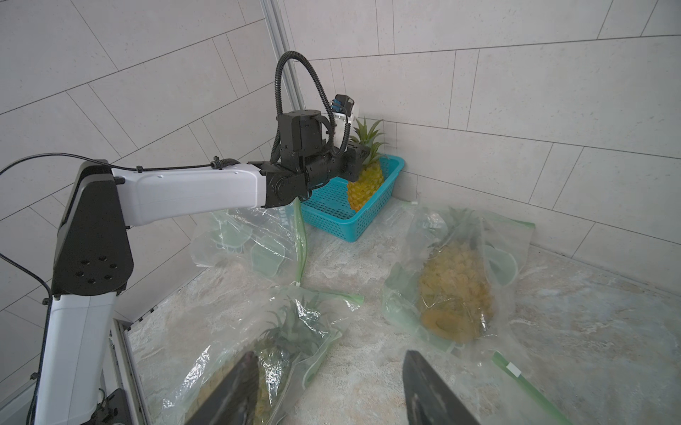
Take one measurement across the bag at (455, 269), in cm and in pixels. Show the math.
True span: about 24.5 cm
Endpoints: (435, 346), (472, 210)
Span in the image = sqrt((472 - 435)^2 + (346 - 210)^2) = 141 px
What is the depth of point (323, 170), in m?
0.457
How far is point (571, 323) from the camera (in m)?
0.384
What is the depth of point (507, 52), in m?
0.358
